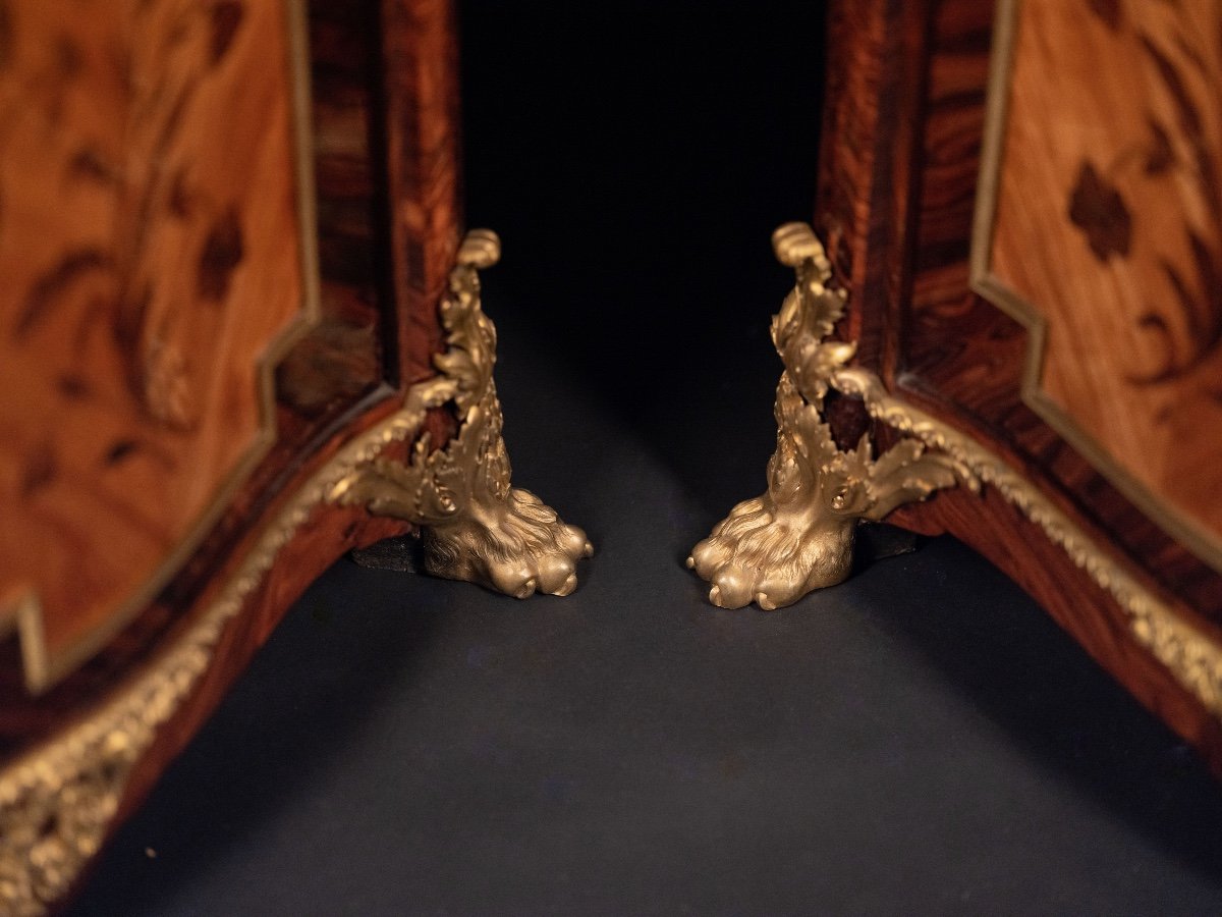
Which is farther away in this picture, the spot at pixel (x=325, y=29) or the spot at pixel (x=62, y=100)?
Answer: the spot at pixel (x=325, y=29)
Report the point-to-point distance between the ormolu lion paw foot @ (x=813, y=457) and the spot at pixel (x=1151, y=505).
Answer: 0.198 meters
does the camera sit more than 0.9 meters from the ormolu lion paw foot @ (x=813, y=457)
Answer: yes
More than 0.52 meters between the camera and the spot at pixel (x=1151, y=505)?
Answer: yes
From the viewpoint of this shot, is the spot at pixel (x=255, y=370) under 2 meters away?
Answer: yes
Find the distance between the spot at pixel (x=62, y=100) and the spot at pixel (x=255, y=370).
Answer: 0.165 meters
